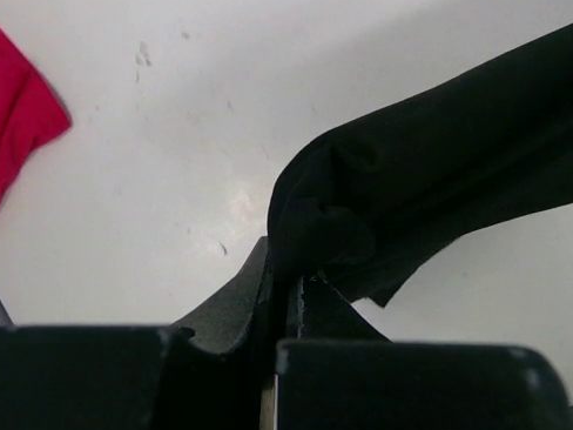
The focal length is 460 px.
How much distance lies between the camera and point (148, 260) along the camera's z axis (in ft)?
1.55

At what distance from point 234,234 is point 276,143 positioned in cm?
10.1

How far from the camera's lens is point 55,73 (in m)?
0.48

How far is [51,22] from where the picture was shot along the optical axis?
0.48 m

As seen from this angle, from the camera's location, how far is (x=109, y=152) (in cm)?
47.7

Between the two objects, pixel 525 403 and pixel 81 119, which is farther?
pixel 81 119

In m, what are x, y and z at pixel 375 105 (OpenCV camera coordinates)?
(0.091, -0.113, 0.464)

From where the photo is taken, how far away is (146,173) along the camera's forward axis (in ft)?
1.55

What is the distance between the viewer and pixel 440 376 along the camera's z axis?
32 mm

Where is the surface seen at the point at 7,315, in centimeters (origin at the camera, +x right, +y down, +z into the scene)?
(-28.6, 10.3, 48.6)

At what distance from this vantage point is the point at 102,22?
1.580 feet

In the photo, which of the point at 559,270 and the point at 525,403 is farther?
the point at 559,270

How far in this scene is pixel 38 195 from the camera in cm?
48.0

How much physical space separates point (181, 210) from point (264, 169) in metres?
0.09

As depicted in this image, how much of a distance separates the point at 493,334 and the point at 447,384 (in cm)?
47.6

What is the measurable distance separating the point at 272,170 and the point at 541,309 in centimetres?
30.4

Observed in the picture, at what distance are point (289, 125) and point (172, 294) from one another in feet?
0.68

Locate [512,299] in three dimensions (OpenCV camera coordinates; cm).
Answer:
(22.7, 8.4, 45.2)

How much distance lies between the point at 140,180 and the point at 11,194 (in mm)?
135

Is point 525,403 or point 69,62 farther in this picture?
point 69,62

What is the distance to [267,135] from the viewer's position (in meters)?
0.47
